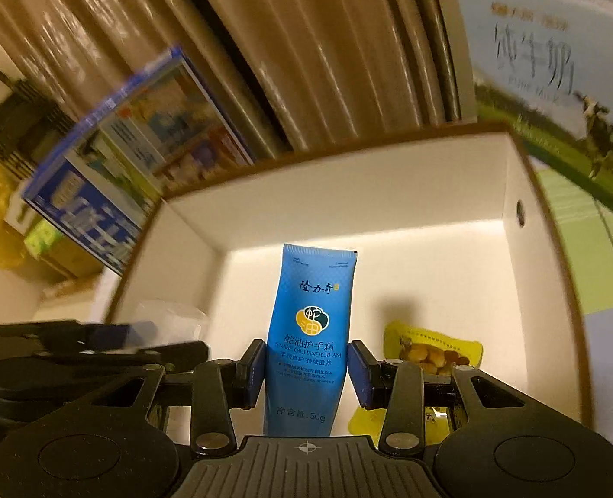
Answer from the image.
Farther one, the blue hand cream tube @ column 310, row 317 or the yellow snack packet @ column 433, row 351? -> The yellow snack packet is further.
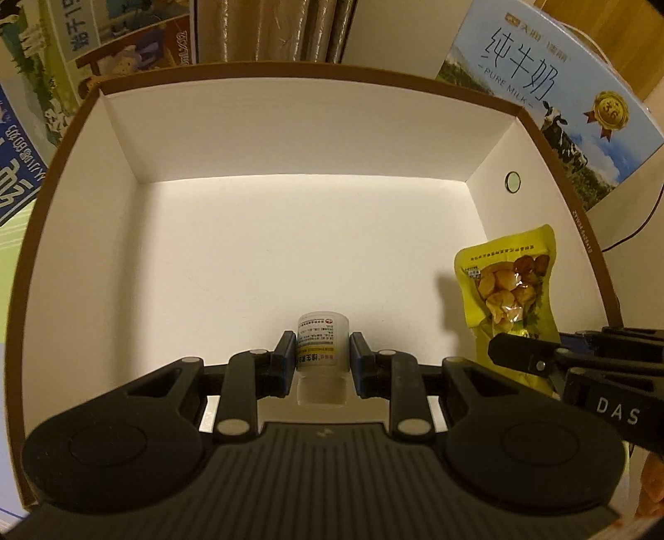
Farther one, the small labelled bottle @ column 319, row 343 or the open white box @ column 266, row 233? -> The open white box is further.
